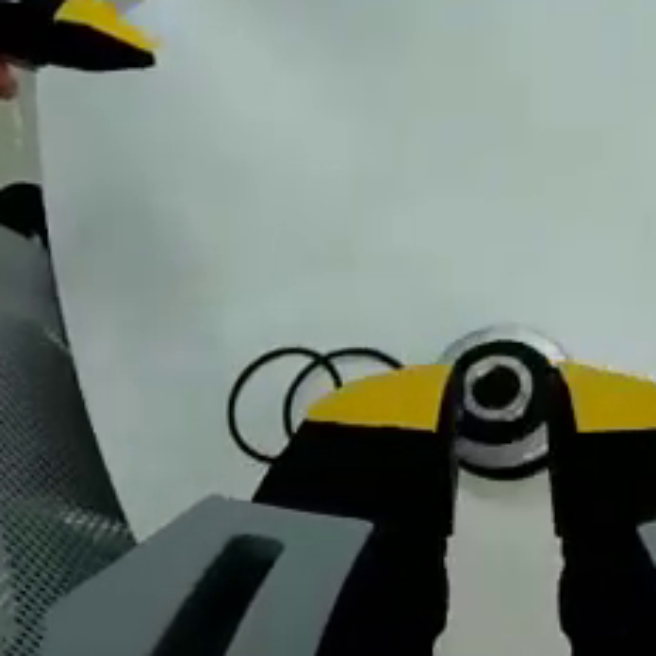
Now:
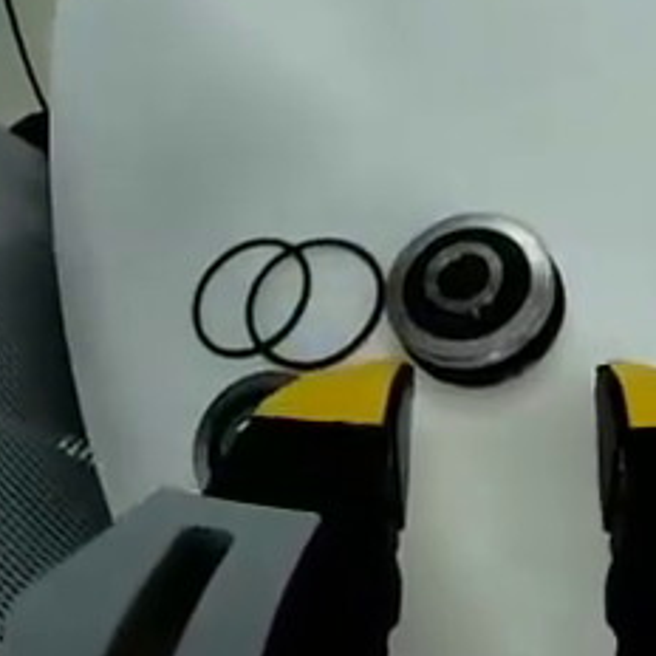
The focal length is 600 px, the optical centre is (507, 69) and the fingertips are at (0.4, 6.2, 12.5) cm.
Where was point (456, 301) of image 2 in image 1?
[491, 409]
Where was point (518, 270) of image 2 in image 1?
[544, 377]
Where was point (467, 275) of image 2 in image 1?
[500, 386]
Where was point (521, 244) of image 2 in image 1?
[544, 353]
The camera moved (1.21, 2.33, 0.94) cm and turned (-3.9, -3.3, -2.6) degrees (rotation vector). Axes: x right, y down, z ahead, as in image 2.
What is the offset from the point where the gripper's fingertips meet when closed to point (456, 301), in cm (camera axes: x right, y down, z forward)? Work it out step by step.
In image 1: (491, 409)
Lens distortion: large, but it has little effect on this depth
Without the rotation = (491, 409) rotated by (3.9, 3.3, 2.6) degrees = (512, 357)
Shift in x = 512 − 456 = 56 px
Pixels from centre = 512 − 507 = 5 px
Depth = (focal length × move right − pixels from centre × move ahead) ÷ shift = (600 × 1.21 − 5 × 0.94) ÷ 56 = (726 − 4.7) ÷ 56 = 721.3 ÷ 56 = 12.9 cm
Right of the camera ≈ -1.2 cm
Down from the camera ≈ 5.3 cm
Offset = (right, down, depth) − fingertips = (-1.2, 5.3, 12.9) − (0.4, 6.2, 12.5) = (-1.6, -0.9, 0.4) cm
Between the fingers? yes
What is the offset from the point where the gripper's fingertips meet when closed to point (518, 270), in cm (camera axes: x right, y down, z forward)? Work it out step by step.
In image 1: (544, 377)
Lens distortion: too large to triangulate
Depth by eye ≈ 13.6 cm
Right of the camera ≈ 0.3 cm
Down from the camera ≈ 4.7 cm
Offset = (right, down, depth) − fingertips = (0.3, 4.7, 13.6) − (0.4, 6.2, 12.5) = (-0.1, -1.5, 1.1) cm
Between the fingers? maybe
